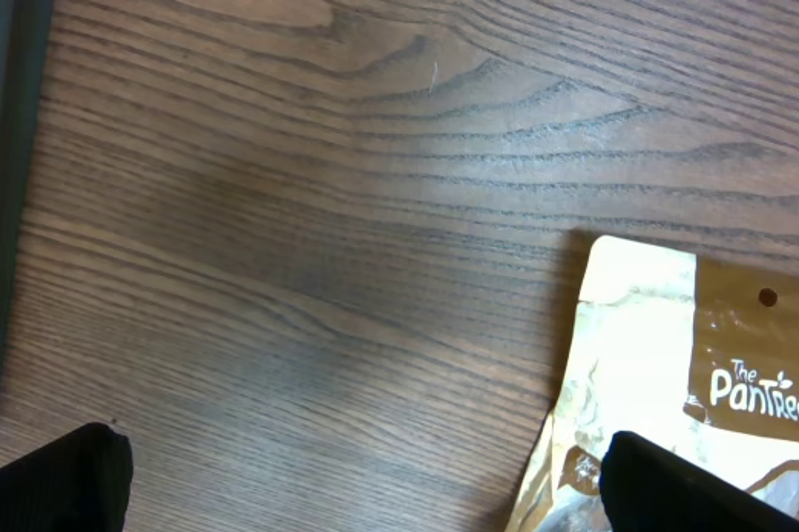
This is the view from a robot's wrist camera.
Operator: is the packet on the gripper's right side
Reply YES or NO.
Robot: YES
Operator: Still short of the packet after the jaws advance 6.9 cm straight ahead? Reply YES or NO.
Robot: YES
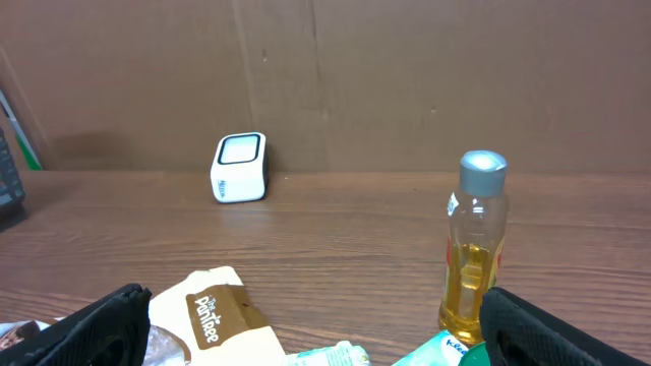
Operator: is the packet at pixel (444,347) on the gripper's right side
Reply YES or NO.
Robot: YES
Operator: Still short of the packet at pixel (444,347) after the jaws advance 4 cm straight ahead? Reply YES or NO.
Robot: YES
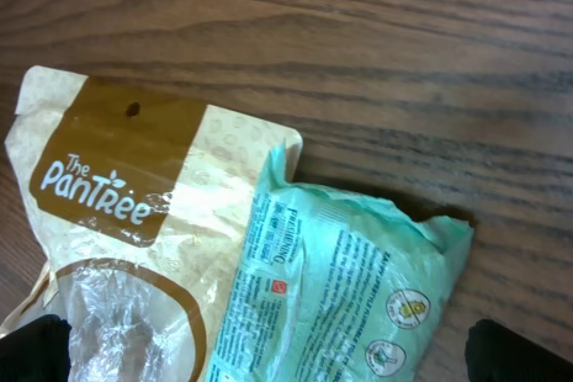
Operator: is the soft green plastic snack packet on the gripper's right side
Reply YES or NO.
Robot: YES
